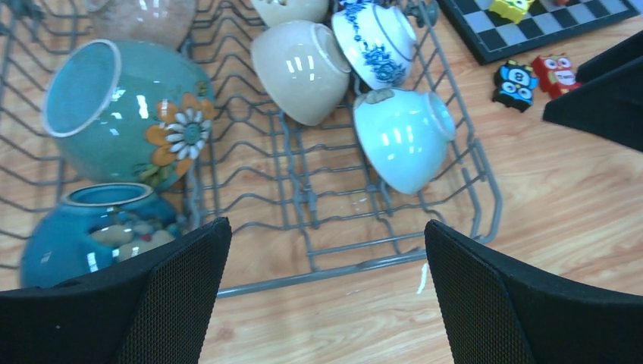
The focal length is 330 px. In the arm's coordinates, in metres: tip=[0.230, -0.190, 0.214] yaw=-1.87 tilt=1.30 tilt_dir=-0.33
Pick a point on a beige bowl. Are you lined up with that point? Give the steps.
Beige bowl: at (302, 67)
Where the gripper would land if lowered straight down: (307, 273)
Error right in the picture: about -0.017 m
Error up in the picture: about 0.190 m
Picture right, in the arm's axes = (cos(yaw), sin(yaw)) = (cos(-1.87), sin(-1.87)) = (-0.295, -0.956)
Picture up, in the arm's axes = (-sin(yaw), cos(yaw)) = (0.956, -0.295)
Move = error right * picture right + error up * picture up = -0.017 * (-0.295, -0.956) + 0.190 * (0.956, -0.295) = (0.187, -0.040) m
Target = tip + move = (0.230, -0.190) + (0.187, -0.040) = (0.417, -0.230) m
Distance to move = sqrt(0.187^2 + (-0.040)^2) = 0.191 m
Lined up (within 0.02 m)? 0.191 >= 0.02, so no
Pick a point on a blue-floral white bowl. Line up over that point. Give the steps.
Blue-floral white bowl: at (374, 32)
Where the gripper would land if lowered straight down: (307, 273)
Error right in the picture: about 0.056 m
Error up in the picture: about 0.242 m
Picture right, in the arm's axes = (cos(yaw), sin(yaw)) = (cos(-1.87), sin(-1.87)) = (-0.295, -0.956)
Picture up, in the arm's axes = (-sin(yaw), cos(yaw)) = (0.956, -0.295)
Move = error right * picture right + error up * picture up = 0.056 * (-0.295, -0.956) + 0.242 * (0.956, -0.295) = (0.215, -0.125) m
Target = tip + move = (0.230, -0.190) + (0.215, -0.125) = (0.445, -0.315) m
Distance to move = sqrt(0.215^2 + (-0.125)^2) = 0.249 m
Already lined up (within 0.02 m)? 0.249 >= 0.02, so no
